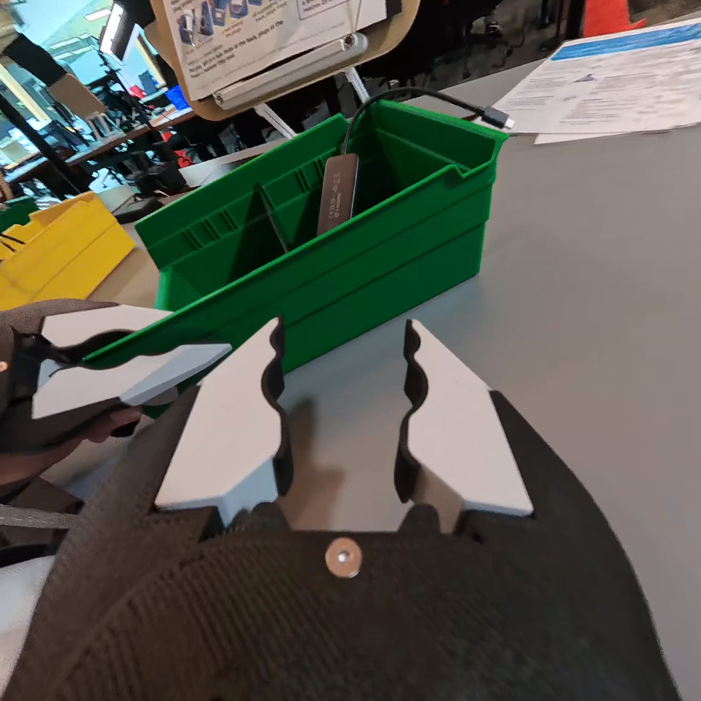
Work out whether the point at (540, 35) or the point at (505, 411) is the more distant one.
It's the point at (540, 35).
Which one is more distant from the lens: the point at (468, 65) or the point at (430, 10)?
That's the point at (468, 65).
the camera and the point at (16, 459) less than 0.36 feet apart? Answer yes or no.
No.
